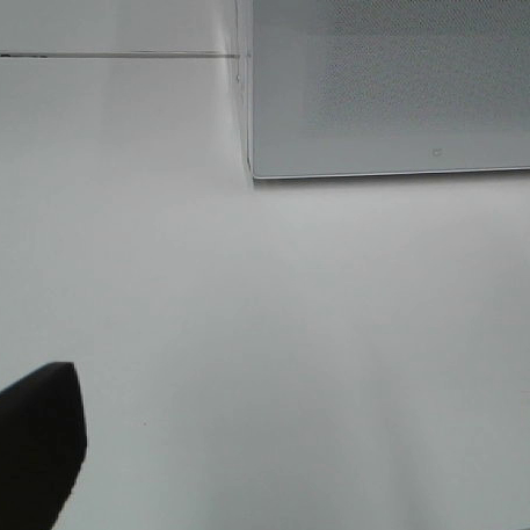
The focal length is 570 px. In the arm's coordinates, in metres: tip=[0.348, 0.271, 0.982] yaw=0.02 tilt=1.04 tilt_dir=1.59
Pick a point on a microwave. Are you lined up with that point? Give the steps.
Microwave: at (356, 87)
Spot straight below the gripper: below the image
Offset right in the image: about 0.039 m
Offset up in the image: about 0.328 m
Image right, in the arm's axes = (cos(yaw), sin(yaw)) = (cos(0.02), sin(0.02)) = (1.000, 0.020)
Image up, in the arm's axes = (-sin(yaw), cos(yaw)) = (-0.020, 1.000)
Move = offset right * image right + offset up * image up = 0.039 * (1.000, 0.020) + 0.328 * (-0.020, 1.000) = (0.032, 0.329) m
Target = tip + move = (0.348, 0.271) + (0.032, 0.329) = (0.380, 0.600) m
Length of the move = sqrt(0.032^2 + 0.329^2) = 0.331 m
Lined up (within 0.02 m)? 0.331 >= 0.02, so no
